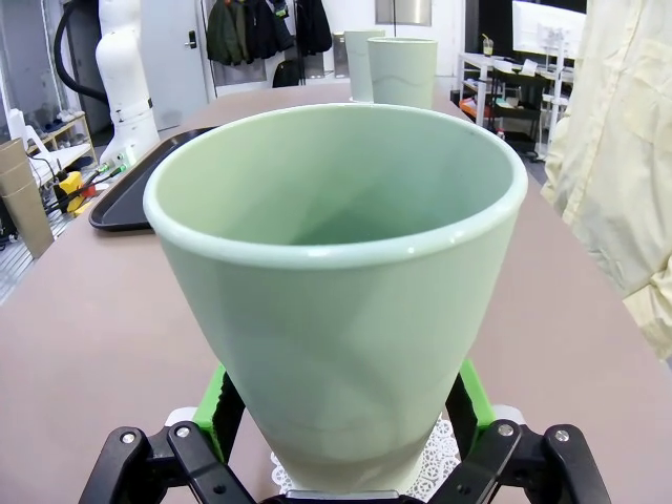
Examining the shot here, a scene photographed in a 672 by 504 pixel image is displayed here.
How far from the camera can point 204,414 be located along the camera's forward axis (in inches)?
4.03

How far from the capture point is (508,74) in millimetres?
2349

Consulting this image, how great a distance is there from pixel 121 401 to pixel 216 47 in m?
4.077

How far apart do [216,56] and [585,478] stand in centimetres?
423.0

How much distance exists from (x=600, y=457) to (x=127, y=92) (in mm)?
1015

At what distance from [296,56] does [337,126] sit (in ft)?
13.538

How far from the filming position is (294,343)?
64 millimetres

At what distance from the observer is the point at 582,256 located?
294mm

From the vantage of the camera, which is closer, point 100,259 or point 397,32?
point 100,259

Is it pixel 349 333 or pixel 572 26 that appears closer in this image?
pixel 349 333

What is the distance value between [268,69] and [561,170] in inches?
152.48

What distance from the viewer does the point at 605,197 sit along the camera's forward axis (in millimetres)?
467

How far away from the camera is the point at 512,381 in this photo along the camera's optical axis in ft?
0.664

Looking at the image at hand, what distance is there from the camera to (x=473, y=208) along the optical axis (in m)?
0.095

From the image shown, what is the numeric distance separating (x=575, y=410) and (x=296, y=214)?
0.192 metres

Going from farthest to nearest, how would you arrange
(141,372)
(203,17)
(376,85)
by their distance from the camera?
(203,17), (376,85), (141,372)

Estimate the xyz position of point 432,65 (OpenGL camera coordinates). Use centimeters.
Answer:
(11.3, 23.4, -40.0)

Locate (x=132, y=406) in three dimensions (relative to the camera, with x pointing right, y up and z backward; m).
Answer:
(-0.128, -0.090, -0.202)

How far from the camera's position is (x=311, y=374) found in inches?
2.75

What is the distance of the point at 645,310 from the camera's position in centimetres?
41.6

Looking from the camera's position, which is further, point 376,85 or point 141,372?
point 376,85

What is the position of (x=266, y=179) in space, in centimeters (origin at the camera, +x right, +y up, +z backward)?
(-2.1, 2.5, -10.9)

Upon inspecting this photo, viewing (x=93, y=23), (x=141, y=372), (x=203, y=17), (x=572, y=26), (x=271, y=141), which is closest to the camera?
(x=271, y=141)
